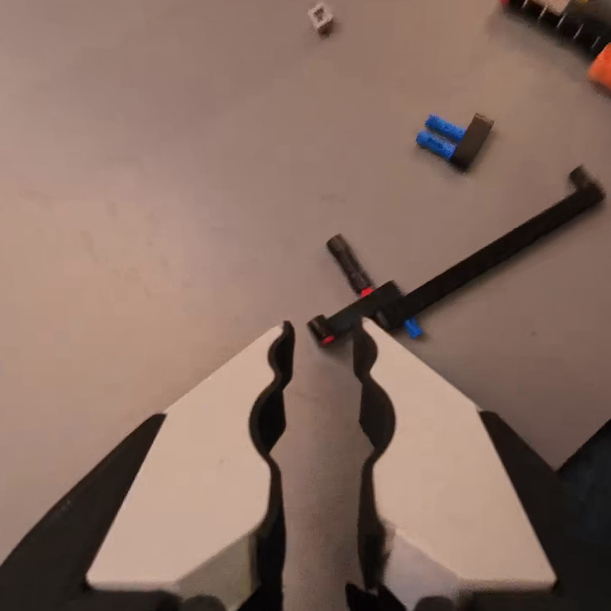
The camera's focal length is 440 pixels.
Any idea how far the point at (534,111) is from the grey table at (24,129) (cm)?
I get 21.4 cm.
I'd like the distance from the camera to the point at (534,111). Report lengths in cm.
Somewhere near 19.2 cm.
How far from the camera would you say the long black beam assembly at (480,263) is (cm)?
17.4 cm.
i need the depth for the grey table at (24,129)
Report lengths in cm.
I'd say 20.6 cm.
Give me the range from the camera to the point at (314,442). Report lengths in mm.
Approximately 171 mm.
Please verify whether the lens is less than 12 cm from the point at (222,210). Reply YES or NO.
NO
